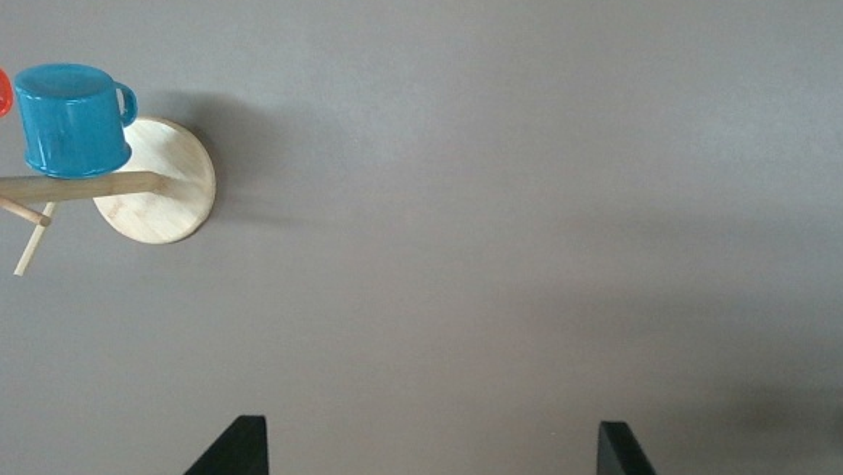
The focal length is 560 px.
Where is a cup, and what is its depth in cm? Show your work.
Pixel: (73, 116)
Edge pixels: (76, 64), (76, 177)
Apparent span = 177 - 64 = 113 px
Physical span ≈ 9.0 cm
Distance = focal length · physical span / apparent span = 560 · 9.0 / 113 = 44.6 cm
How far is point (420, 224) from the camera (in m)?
0.587
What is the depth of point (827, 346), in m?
0.590
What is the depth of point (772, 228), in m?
0.575
